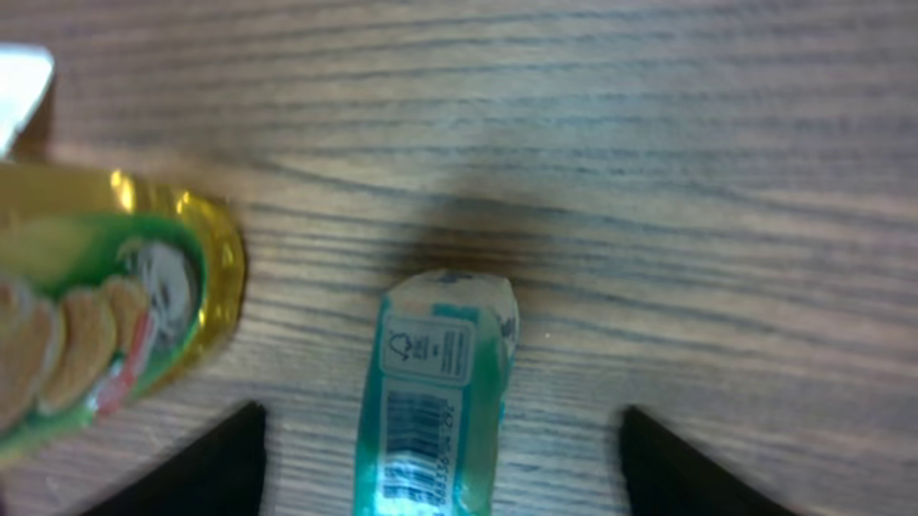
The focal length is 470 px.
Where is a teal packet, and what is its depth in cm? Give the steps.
Position in the image: (448, 324)
Opposite edges: (366, 386), (502, 408)
Apparent size = √((502 − 366)² + (408 − 386)²) = 138 px
Actual size ≈ 2.7 cm
Distance = focal length × actual size ÷ apparent size = 470 × 2.7 ÷ 138 = 9.2 cm
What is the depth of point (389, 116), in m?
0.139
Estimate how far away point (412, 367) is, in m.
0.088
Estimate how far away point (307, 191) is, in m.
0.144
